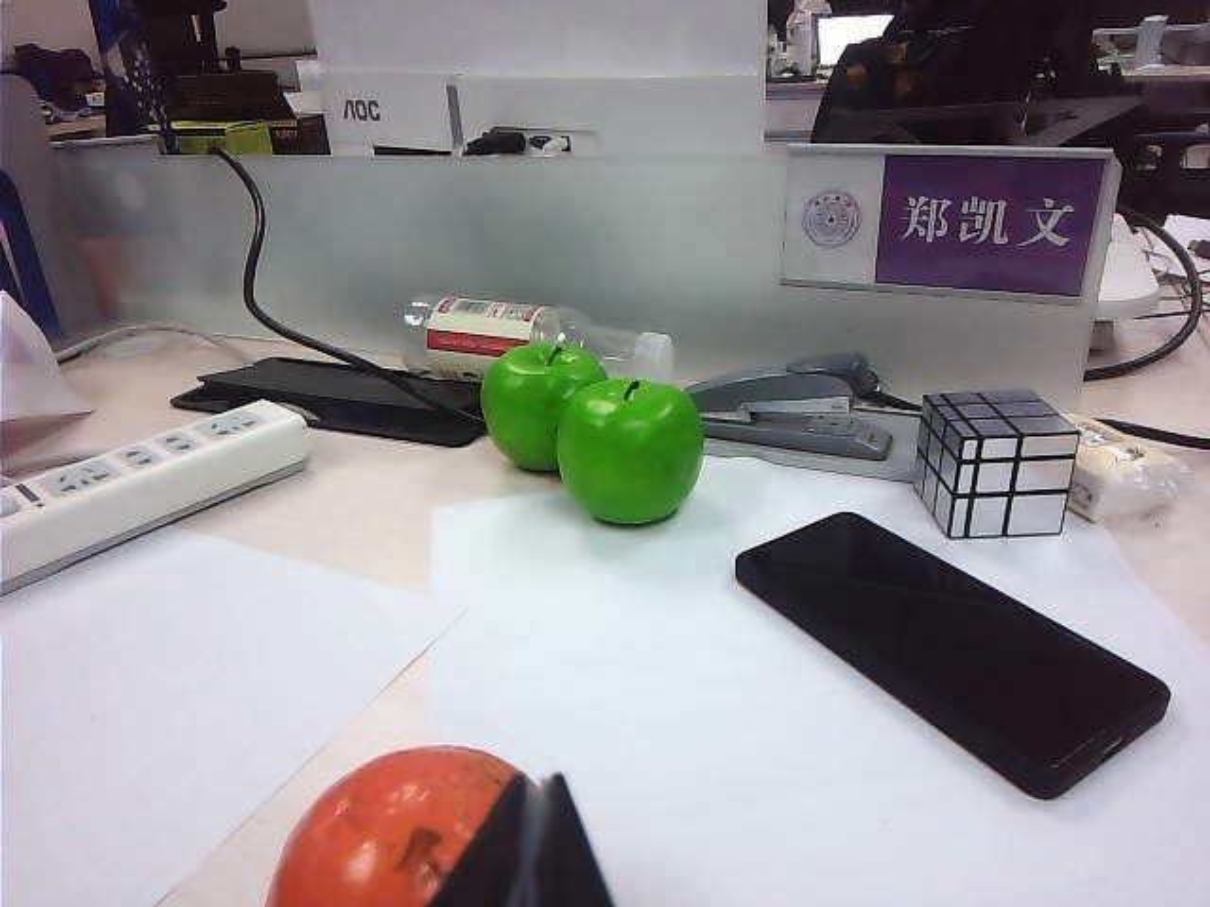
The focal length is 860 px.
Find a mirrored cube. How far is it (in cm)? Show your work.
Location: (1001, 463)
Opposite edges: (996, 392), (996, 537)
Apparent size = 537 − 392 = 145 px
Real size ≈ 7.8 cm
Distance = focal length × real size / apparent size = 860 × 7.8 / 145 = 46.3 cm
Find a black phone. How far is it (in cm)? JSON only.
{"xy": [950, 645], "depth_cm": 35.0}
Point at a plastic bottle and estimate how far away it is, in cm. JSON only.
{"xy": [496, 335], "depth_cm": 62.2}
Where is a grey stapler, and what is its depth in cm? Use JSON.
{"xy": [795, 414], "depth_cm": 53.7}
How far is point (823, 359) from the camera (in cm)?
52.2
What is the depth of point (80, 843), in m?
0.298
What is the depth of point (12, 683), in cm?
37.7
